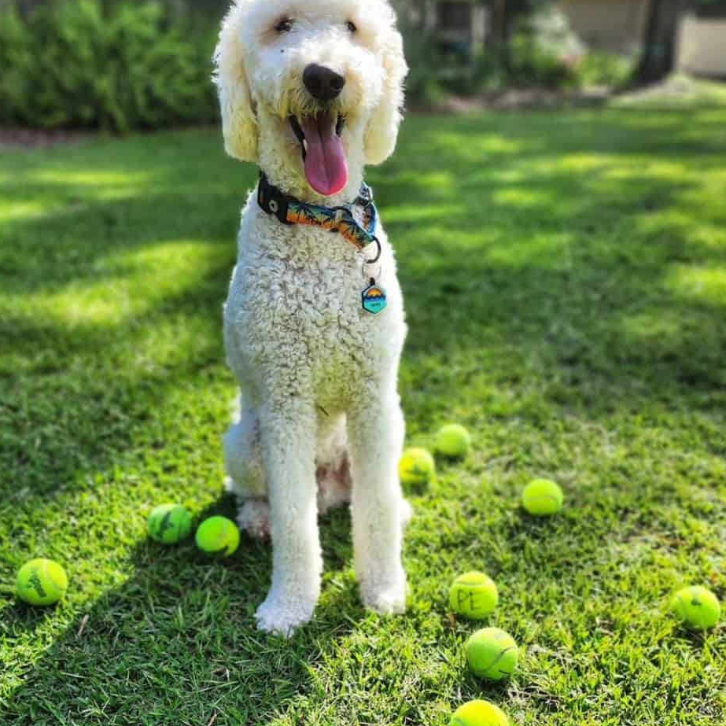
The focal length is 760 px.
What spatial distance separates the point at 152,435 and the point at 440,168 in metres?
5.41

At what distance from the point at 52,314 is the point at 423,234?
2699mm

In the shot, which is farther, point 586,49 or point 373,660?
point 586,49

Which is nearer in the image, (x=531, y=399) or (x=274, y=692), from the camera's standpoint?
(x=274, y=692)

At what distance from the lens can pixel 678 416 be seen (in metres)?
3.35

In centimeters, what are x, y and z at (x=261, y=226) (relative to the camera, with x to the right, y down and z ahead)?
(-29, -39, 217)

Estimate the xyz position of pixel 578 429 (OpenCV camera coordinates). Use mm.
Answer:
(932, 288, 3302)

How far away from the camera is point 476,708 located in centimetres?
183

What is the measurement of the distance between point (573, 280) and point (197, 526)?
3075 mm

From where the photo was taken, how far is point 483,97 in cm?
1360

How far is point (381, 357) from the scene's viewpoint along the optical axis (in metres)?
2.21

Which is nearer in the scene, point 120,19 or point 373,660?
point 373,660

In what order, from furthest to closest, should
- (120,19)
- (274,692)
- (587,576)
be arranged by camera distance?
(120,19) > (587,576) > (274,692)

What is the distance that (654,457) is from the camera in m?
3.09

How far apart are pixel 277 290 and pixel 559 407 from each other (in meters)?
1.80

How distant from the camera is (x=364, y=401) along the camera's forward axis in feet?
7.40

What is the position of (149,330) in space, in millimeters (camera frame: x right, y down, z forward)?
(-1149, -176, 4135)

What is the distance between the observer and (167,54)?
33.6 ft

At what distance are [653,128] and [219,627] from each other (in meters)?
10.6

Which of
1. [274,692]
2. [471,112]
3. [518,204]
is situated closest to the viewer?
[274,692]

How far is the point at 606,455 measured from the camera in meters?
3.11

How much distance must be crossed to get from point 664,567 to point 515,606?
55cm

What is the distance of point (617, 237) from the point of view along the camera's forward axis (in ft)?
18.4
